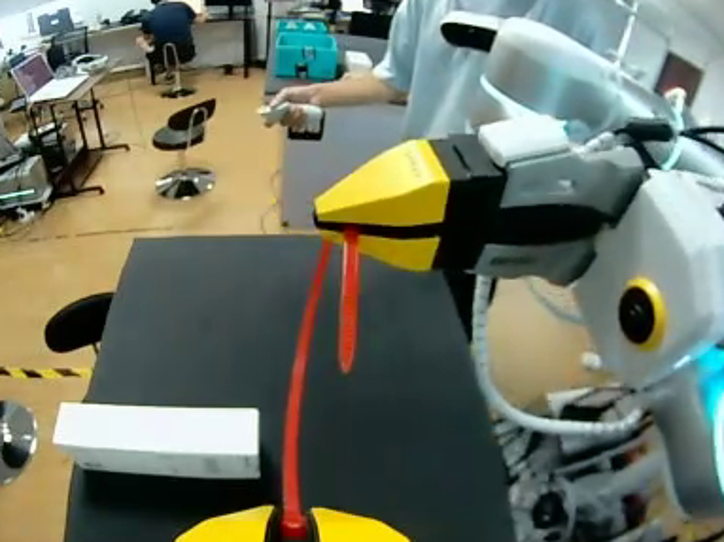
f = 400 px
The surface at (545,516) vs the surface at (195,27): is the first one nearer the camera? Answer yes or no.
yes
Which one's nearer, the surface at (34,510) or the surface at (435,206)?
The surface at (435,206) is the nearer one.
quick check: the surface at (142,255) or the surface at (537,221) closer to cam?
It's the surface at (537,221).
